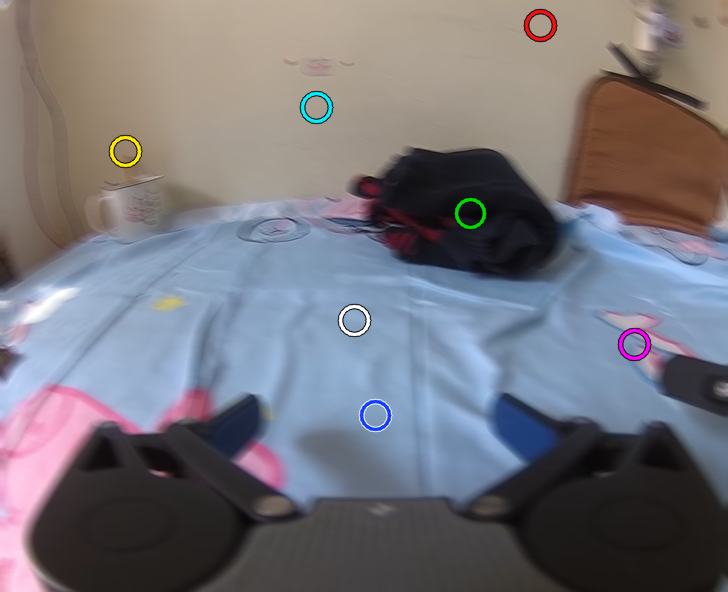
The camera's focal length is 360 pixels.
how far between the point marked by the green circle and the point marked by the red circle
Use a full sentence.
The point marked by the green circle and the point marked by the red circle are 335 mm apart.
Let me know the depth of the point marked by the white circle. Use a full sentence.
Relative to the camera, the point marked by the white circle sits at a depth of 247 mm.
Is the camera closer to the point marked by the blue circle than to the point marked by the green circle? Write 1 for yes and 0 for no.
1
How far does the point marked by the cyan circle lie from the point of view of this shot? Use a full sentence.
The image puts the point marked by the cyan circle at a depth of 440 mm.
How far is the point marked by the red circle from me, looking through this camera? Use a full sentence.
Looking through the camera, the point marked by the red circle is about 343 mm away.
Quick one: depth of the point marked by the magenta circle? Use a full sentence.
From the look of it, the point marked by the magenta circle is 199 mm from the camera.
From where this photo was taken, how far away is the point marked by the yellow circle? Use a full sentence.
The distance from the camera to the point marked by the yellow circle is 476 mm.
